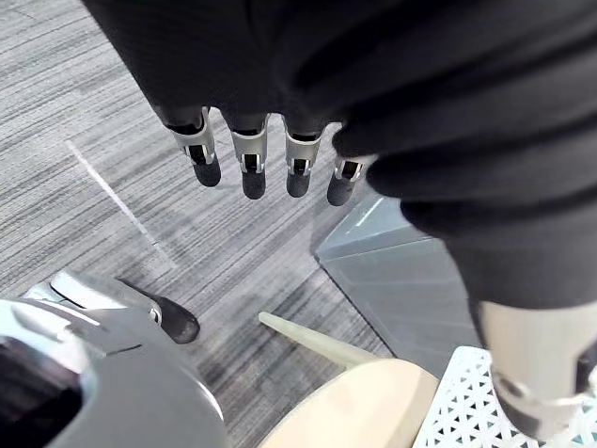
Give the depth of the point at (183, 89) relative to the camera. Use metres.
From the viewpoint of this photo, the point at (183, 89) is 0.079 metres away.

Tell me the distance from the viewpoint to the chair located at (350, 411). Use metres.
The distance from the camera to the chair located at (350, 411) is 0.215 metres.

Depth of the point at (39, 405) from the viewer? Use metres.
From the viewpoint of this photo, the point at (39, 405) is 0.145 metres away.

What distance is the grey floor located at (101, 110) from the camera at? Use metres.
Looking through the camera, the grey floor located at (101, 110) is about 0.584 metres away.

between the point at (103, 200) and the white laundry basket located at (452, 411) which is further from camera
Depth comparison of the point at (103, 200) and the white laundry basket located at (452, 411): the farther is the point at (103, 200).

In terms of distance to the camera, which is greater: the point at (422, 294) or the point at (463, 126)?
Checking the point at (422, 294) against the point at (463, 126), the farther from the camera turns out to be the point at (422, 294).

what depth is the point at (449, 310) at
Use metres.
The point at (449, 310) has a depth from the camera of 0.475 metres.

